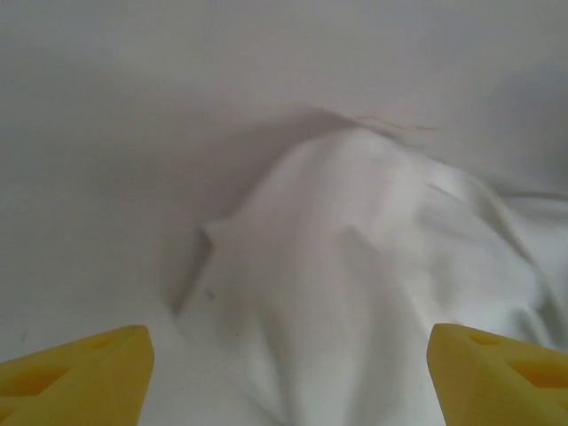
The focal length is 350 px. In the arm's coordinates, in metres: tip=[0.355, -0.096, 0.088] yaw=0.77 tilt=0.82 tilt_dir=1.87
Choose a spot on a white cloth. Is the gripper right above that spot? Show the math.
White cloth: pixel (366, 243)
Going straight down, the gripper lands at: (226, 328)
Error right in the image ≈ 0.060 m
Error up in the image ≈ 0.036 m
Image right, in the arm's axes = (cos(yaw), sin(yaw)) = (cos(0.77), sin(0.77)) = (0.718, 0.696)
Image up, in the arm's axes = (-sin(yaw), cos(yaw)) = (-0.696, 0.718)
Move = error right × image right + error up × image up = 0.060 × (0.718, 0.696) + 0.036 × (-0.696, 0.718) = (0.018, 0.068) m
Goal = tip + move = (0.355, -0.096) + (0.018, 0.068) = (0.373, -0.028) m
Length of the move = √(0.018² + 0.068²) = 0.070 m
Lined up (within 0.02 m)? 0.070 ≥ 0.02, so no
